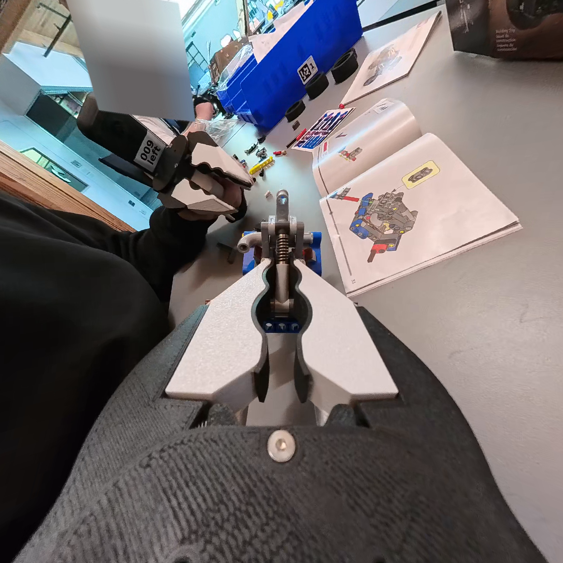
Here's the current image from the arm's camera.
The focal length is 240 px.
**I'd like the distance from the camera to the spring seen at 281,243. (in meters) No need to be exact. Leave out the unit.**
0.13

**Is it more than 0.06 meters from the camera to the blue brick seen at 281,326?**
yes

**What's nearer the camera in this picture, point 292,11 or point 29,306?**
point 29,306

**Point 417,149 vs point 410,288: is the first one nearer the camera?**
no

